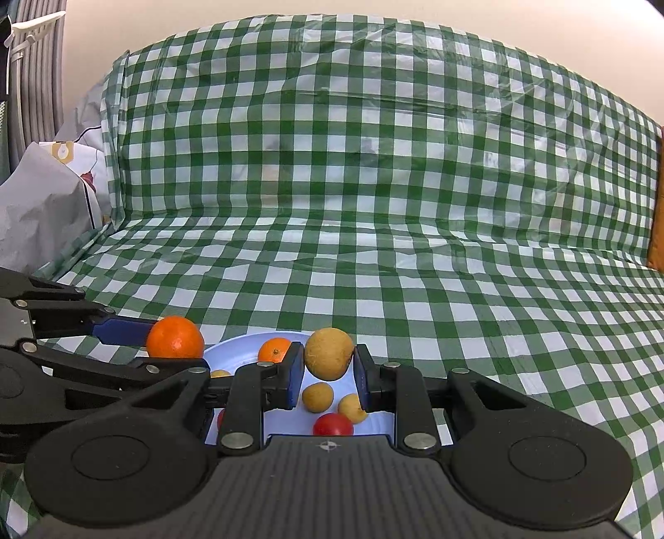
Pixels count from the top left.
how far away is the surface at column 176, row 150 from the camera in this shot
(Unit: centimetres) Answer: 54.2 centimetres
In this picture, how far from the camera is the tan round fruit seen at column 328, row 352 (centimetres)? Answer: 13.5 centimetres
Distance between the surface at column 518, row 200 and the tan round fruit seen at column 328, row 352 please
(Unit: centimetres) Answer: 59.3 centimetres
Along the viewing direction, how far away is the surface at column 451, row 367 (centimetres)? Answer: 30.6 centimetres
